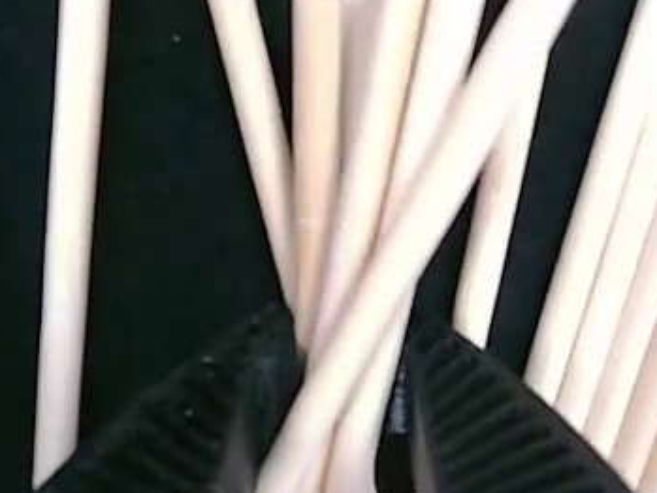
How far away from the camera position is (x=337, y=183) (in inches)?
4.81

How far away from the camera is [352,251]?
0.393 ft

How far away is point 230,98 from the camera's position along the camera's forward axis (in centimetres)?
11.9

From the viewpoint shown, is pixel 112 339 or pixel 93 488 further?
pixel 112 339

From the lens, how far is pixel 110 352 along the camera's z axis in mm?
131

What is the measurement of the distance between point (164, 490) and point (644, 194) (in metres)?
0.076

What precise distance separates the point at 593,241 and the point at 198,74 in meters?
0.061

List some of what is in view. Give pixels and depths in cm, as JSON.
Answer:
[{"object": "loose chopsticks", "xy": [78, 66], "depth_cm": 11.5}]

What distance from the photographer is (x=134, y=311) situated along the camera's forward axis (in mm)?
129

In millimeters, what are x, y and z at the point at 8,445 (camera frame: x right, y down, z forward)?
(-49, 30, 135)

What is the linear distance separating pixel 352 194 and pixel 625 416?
0.188 feet

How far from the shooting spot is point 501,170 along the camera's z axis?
120 mm

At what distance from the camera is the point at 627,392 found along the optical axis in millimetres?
129

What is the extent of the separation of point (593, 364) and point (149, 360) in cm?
6.8

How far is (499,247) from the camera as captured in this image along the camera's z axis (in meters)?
0.124

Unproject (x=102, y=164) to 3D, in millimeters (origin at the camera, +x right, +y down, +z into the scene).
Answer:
(-31, -12, 122)
